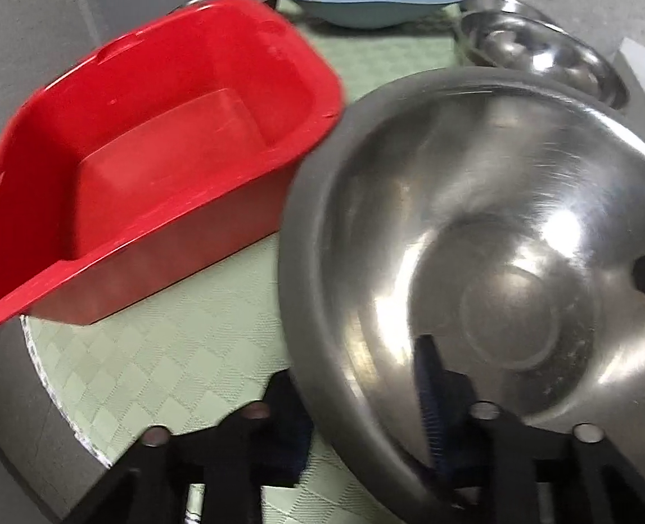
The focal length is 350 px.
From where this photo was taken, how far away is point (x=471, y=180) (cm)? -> ~18.6 cm
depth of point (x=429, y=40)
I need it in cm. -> ~40.6 cm
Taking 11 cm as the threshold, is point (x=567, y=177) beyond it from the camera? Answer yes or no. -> Yes
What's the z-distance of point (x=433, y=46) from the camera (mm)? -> ~396 mm
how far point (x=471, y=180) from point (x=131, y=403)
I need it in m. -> ~0.260 m
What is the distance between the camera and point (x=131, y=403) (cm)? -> ~20.0 cm
